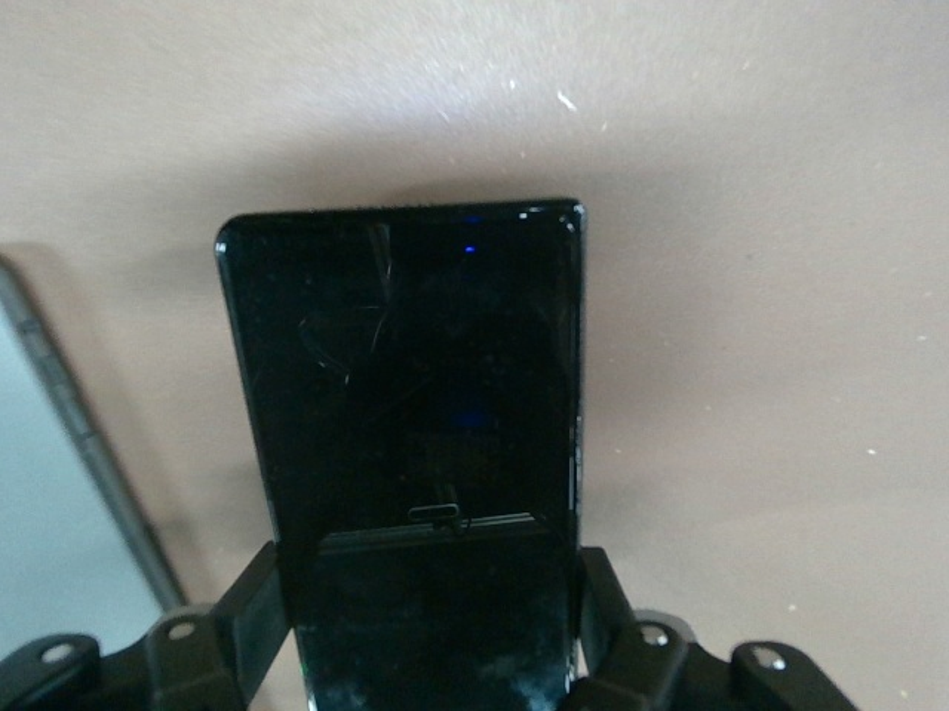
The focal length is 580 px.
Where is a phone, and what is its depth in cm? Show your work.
Location: (407, 336)
Opposite edges: (258, 455), (579, 455)
Size in the image = 579 - 258 = 321 px
Actual size: about 6.7 cm
Distance from the camera = focal length * actual size / size in the image = 580 * 6.7 / 321 = 12.1 cm
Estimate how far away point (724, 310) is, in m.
0.152
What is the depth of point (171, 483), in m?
0.167
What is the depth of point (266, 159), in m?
0.135
